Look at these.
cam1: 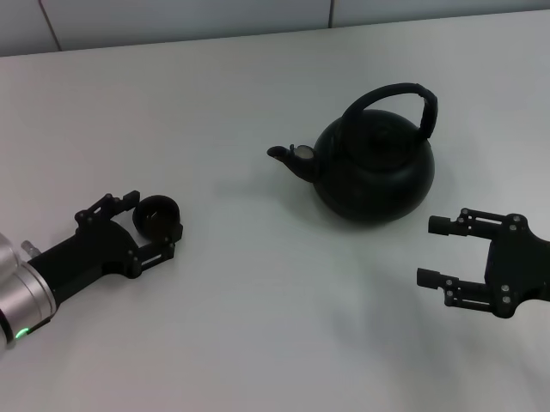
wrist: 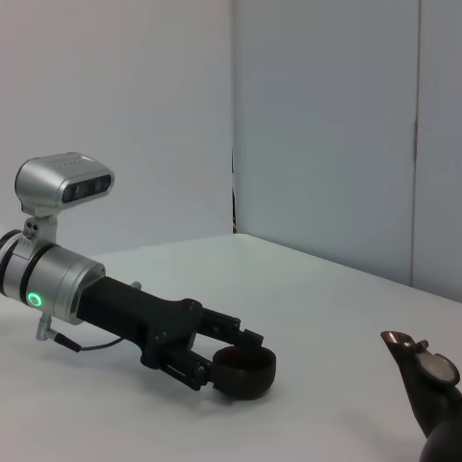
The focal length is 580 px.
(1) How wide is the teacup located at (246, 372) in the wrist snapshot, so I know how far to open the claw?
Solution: 50mm
